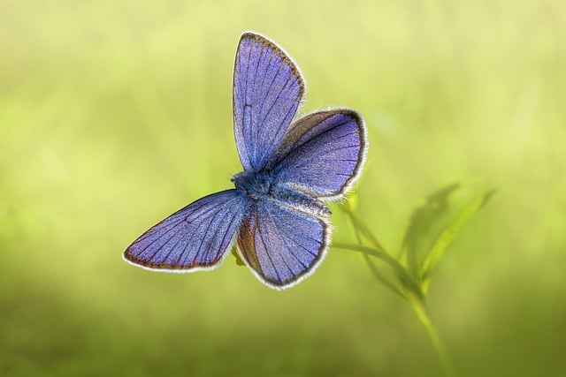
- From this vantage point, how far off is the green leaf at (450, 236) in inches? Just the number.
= 5.0
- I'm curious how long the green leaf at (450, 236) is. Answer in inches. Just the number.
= 0.5
